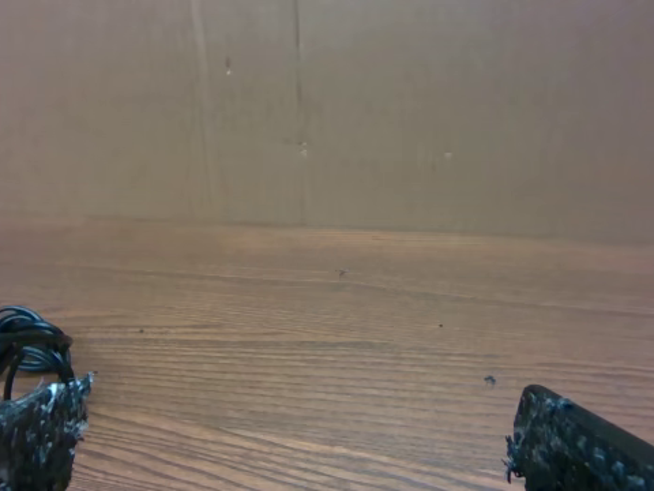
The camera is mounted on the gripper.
Which is the closer of the two, the spot at pixel (448, 344) or the plain cardboard wall located at (416, 109)?
A. the spot at pixel (448, 344)
B. the plain cardboard wall located at (416, 109)
A

Which is the closer of the two, the spot at pixel (4, 463) or the spot at pixel (128, 66)?
A. the spot at pixel (4, 463)
B. the spot at pixel (128, 66)
A

Which is the closer of the two, the spot at pixel (484, 78) or the spot at pixel (187, 161)?
A. the spot at pixel (484, 78)
B. the spot at pixel (187, 161)
A

Estimate the distance from the camera to the spot at pixel (320, 156).
A. 0.385 m
B. 0.614 m
B

how far apart the plain cardboard wall located at (416, 109) and the spot at pixel (154, 225)
A. 0.424 m
B. 0.196 m
A

In this picture, how far from the camera is the spot at pixel (154, 225)?
A. 1.435 m
B. 0.680 m
C. 0.322 m
B

